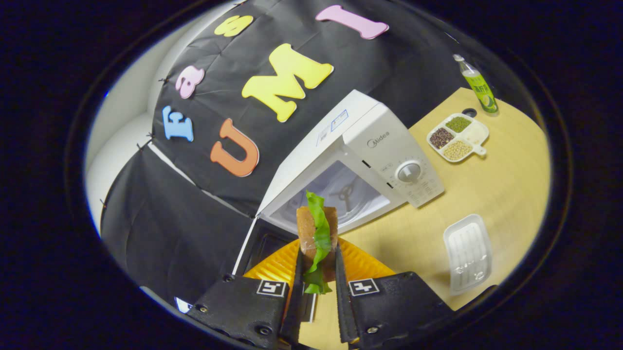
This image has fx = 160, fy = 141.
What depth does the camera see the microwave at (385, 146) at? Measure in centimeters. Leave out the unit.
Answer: 19.0
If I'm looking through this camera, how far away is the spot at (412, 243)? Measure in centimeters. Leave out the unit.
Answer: 24.3
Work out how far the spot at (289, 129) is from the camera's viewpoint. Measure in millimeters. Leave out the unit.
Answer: 672
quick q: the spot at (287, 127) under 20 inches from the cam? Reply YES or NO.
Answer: NO
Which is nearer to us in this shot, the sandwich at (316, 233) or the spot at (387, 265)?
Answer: sandwich at (316, 233)
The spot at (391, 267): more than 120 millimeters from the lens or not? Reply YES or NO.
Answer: YES
